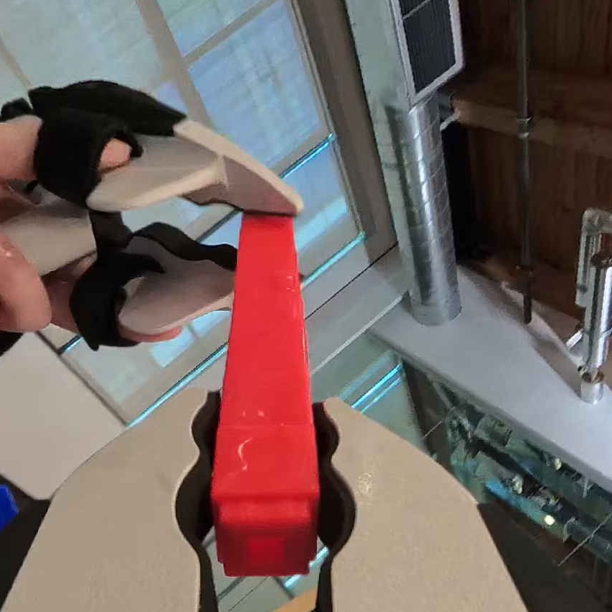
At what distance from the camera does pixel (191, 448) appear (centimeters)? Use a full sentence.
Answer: Pixel (191, 448) is at a depth of 10.2 cm.
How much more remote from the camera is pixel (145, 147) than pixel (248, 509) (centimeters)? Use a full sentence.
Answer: Measured from the camera, pixel (145, 147) sits behind pixel (248, 509) by 13.2 cm.
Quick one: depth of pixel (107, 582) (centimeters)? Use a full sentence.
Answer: Along the camera's viewing axis, pixel (107, 582) is 7.1 cm out.
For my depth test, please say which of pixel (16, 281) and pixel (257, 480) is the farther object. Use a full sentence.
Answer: Of pixel (16, 281) and pixel (257, 480), the one farther from the camera is pixel (16, 281).
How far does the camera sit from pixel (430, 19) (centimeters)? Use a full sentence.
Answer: Along the camera's viewing axis, pixel (430, 19) is 266.7 cm out.
